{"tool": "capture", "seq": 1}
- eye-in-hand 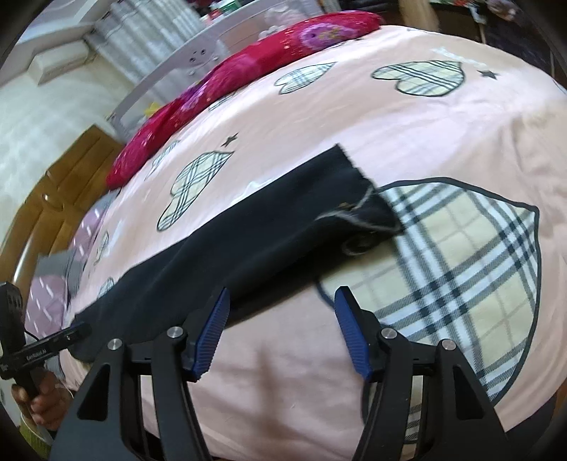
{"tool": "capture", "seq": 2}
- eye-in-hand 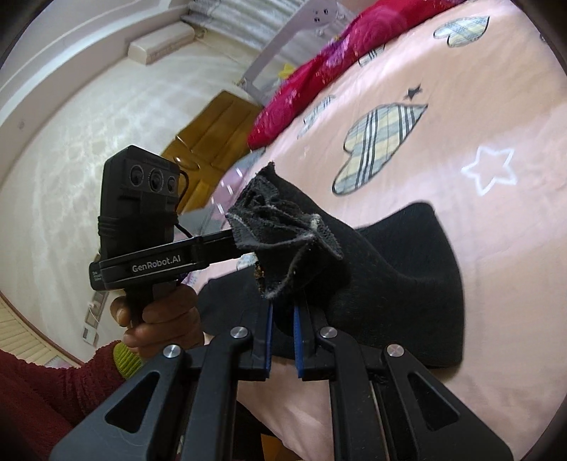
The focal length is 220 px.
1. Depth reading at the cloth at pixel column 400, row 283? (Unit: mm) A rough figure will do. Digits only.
121
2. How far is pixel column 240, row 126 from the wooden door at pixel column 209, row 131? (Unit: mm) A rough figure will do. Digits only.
265
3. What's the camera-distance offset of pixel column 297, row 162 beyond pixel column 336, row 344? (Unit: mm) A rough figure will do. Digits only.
496
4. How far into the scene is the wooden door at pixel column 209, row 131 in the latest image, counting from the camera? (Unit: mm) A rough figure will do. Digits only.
1431
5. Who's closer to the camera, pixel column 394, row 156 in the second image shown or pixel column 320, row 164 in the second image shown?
pixel column 394, row 156 in the second image shown
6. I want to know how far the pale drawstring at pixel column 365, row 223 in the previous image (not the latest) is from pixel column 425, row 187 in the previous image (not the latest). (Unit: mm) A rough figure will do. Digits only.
70
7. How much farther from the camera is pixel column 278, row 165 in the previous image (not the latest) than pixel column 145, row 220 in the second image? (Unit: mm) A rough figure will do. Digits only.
118
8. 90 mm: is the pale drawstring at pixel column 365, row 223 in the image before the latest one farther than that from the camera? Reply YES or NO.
YES.
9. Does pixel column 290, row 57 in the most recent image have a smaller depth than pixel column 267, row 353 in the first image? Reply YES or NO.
NO.
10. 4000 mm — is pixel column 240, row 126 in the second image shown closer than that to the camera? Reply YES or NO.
YES.
